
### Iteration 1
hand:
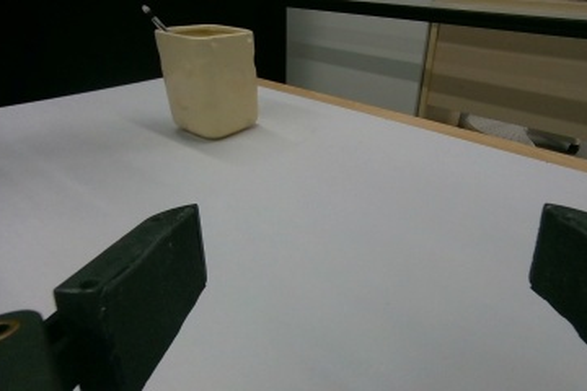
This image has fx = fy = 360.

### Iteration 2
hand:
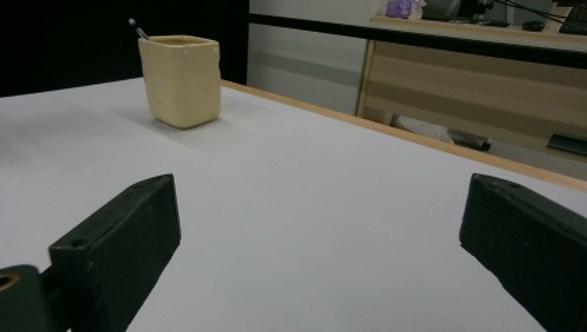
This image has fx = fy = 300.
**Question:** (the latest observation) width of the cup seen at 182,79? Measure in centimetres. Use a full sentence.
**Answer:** The cup seen at 182,79 is approximately 9.5 centimeters in width.

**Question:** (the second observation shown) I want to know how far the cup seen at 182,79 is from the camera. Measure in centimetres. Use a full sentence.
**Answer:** Relative to the camera, the cup seen at 182,79 sits at a depth of 37.2 centimeters.

